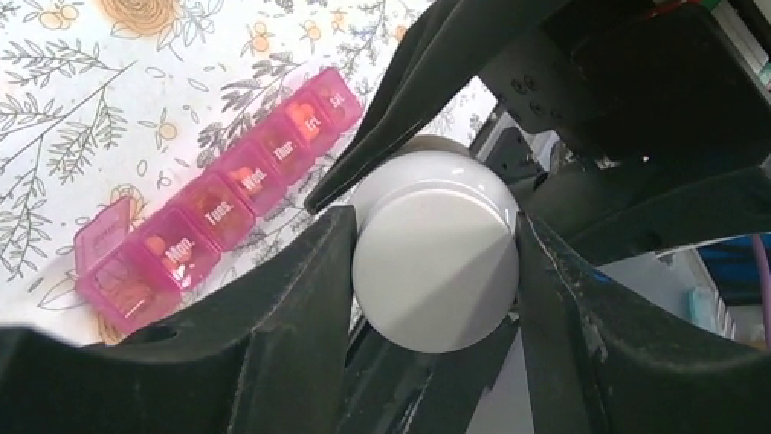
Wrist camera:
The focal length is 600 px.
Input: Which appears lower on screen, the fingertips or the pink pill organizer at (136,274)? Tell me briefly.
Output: The pink pill organizer at (136,274) is lower in the picture.
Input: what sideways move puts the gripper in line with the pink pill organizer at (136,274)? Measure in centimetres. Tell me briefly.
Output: 14.2 centimeters left, approximately.
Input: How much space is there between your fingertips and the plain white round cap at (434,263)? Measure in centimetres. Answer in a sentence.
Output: The fingertips are 1.6 centimeters from the plain white round cap at (434,263).
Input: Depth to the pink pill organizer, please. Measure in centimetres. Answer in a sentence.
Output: The camera is 27.8 centimeters from the pink pill organizer.
